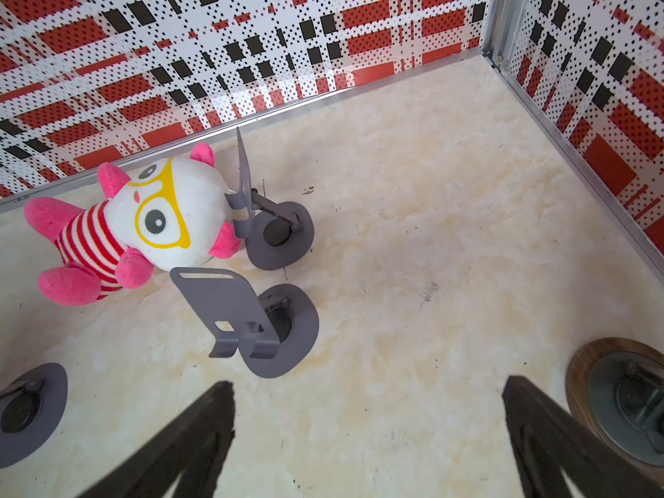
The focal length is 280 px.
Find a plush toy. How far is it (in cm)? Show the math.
Pixel: (161, 223)
Endpoints: (56, 246), (228, 190)
Size in pixels = sqrt((228 - 56)**2 + (246 - 190)**2) = 181 px
True size ~ 18.0 cm
Distance = focal length * true size / size in pixels = 280 * 18.0 / 181 = 27.8 cm
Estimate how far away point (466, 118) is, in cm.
37.0
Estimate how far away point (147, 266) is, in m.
0.29
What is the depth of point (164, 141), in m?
0.47
